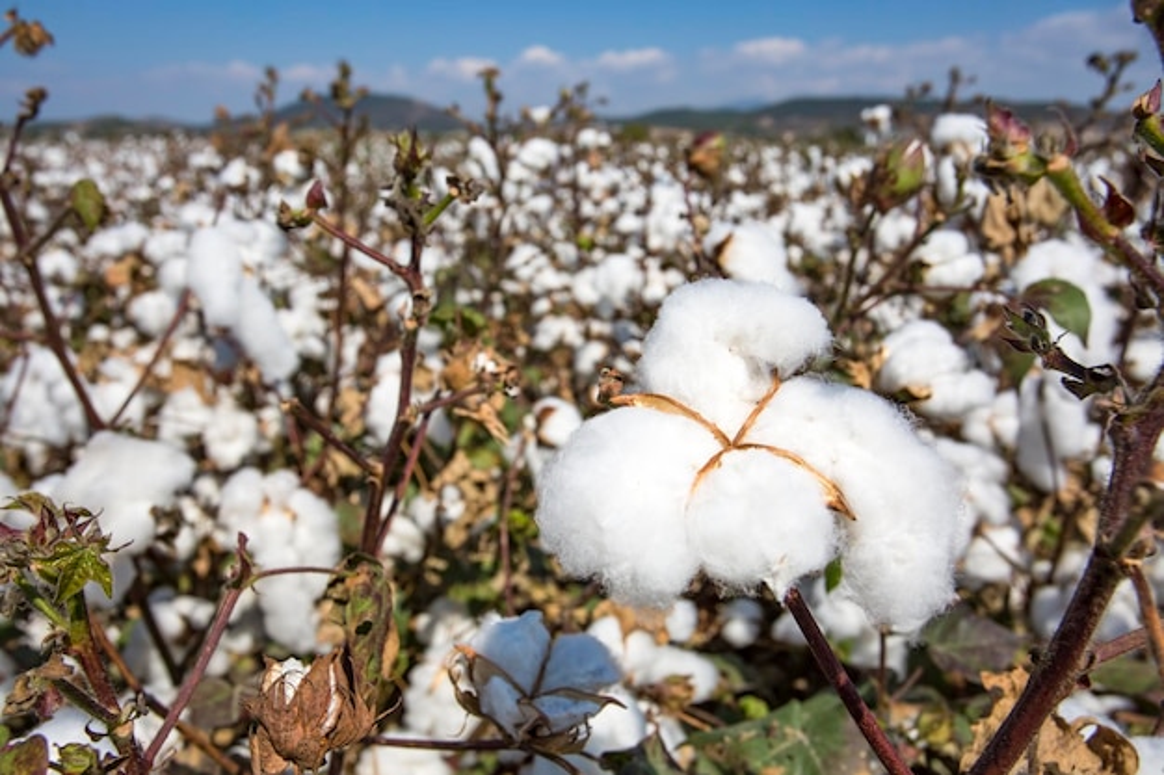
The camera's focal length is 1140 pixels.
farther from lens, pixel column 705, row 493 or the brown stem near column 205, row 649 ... The brown stem near column 205, row 649.
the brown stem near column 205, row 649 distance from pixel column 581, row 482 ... 0.126 metres.
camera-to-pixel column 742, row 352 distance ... 0.251 metres.
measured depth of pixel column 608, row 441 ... 0.232 metres.
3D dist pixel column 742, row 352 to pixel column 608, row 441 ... 0.040 metres.
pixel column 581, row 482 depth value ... 0.229 metres.
